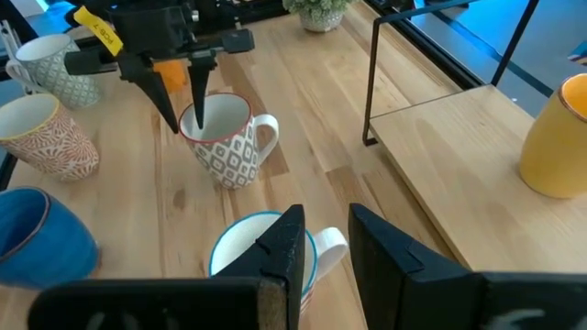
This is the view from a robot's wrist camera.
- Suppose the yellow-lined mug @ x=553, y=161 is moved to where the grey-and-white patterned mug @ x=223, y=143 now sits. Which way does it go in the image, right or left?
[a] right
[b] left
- b
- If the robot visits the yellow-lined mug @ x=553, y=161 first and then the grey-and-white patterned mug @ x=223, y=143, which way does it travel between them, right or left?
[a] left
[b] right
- a
